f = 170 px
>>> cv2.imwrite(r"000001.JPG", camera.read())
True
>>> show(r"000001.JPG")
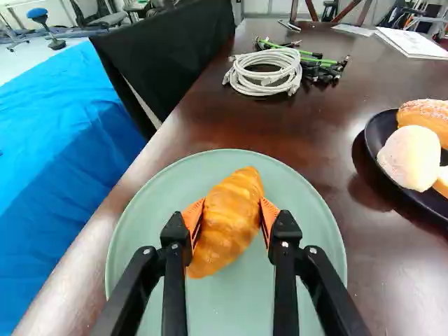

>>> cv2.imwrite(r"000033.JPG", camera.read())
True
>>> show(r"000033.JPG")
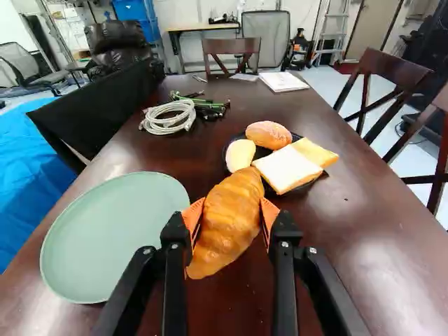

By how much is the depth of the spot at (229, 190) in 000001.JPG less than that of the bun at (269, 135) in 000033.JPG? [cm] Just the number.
25.2
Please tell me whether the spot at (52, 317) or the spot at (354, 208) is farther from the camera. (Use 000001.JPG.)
spot at (354, 208)
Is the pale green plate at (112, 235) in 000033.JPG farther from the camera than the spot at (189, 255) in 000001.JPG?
Yes.
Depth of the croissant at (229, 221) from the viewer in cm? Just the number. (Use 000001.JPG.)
15.3
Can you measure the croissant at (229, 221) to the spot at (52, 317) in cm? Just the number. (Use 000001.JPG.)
20.4
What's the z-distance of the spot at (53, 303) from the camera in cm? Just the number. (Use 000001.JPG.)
16.4
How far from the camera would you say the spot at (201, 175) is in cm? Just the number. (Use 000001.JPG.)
24.7
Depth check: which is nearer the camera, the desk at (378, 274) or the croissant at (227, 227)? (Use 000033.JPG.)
croissant
